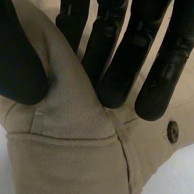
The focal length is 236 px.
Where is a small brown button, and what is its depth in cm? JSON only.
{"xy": [172, 131], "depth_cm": 20.5}
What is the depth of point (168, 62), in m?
0.113
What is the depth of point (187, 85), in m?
0.240
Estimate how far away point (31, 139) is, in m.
0.113
